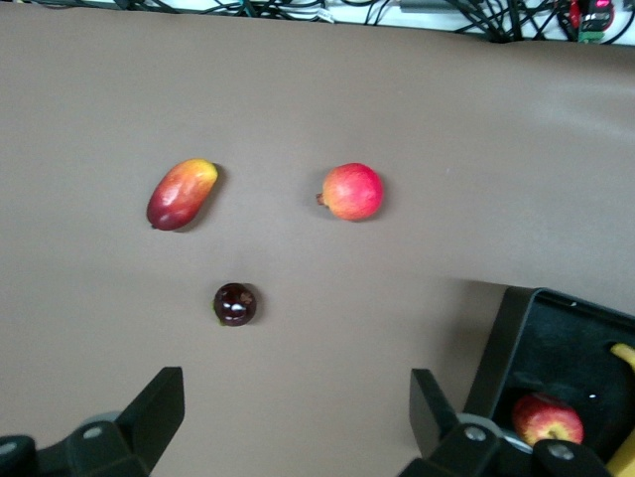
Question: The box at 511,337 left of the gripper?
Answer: no

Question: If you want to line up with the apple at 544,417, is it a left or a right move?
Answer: right

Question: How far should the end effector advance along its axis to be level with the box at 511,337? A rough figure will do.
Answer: 28 cm

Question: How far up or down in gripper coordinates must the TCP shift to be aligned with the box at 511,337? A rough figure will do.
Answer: 7 cm down

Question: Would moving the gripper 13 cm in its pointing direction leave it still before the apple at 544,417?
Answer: yes

